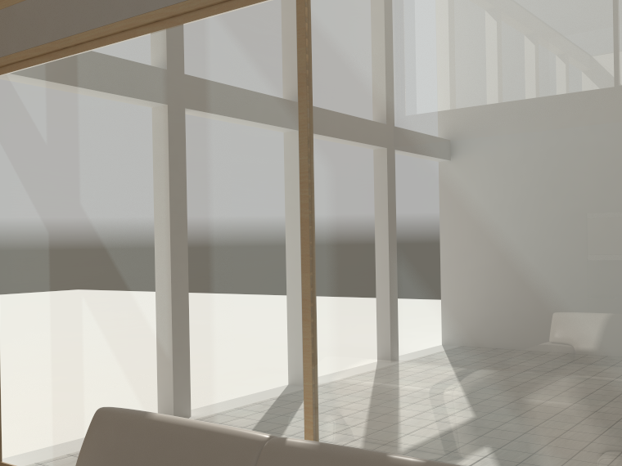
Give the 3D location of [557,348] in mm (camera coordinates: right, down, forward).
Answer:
(872, 409, 2532)

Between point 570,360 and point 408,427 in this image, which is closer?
point 570,360

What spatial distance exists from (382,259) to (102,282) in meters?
1.86

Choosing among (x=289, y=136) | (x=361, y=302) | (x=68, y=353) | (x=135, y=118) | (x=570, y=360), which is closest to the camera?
(x=570, y=360)

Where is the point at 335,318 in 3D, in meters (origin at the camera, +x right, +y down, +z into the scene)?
(0.10, 0.37, 3.11)

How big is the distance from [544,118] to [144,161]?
2.17 m

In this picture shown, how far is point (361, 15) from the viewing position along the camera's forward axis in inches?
120

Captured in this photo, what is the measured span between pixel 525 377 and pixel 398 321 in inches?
22.1

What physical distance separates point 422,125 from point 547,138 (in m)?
0.51

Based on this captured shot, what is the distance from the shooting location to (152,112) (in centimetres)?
386

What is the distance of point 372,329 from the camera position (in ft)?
9.83

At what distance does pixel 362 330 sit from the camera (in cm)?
303

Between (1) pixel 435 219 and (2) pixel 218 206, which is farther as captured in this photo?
(2) pixel 218 206

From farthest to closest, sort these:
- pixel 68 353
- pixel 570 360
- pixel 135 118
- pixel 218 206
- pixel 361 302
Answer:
1. pixel 68 353
2. pixel 135 118
3. pixel 218 206
4. pixel 361 302
5. pixel 570 360

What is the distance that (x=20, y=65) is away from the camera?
4598 mm

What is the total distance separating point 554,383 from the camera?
2.54 meters

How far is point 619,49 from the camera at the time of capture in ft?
7.93

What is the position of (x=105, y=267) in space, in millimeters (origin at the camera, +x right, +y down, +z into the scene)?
(-1146, 195, 4092)

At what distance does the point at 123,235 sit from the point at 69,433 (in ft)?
4.18

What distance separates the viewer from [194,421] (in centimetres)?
255

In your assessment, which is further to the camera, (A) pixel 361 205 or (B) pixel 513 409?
(A) pixel 361 205

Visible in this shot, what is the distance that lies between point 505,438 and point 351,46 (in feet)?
5.57

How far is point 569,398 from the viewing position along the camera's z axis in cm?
251
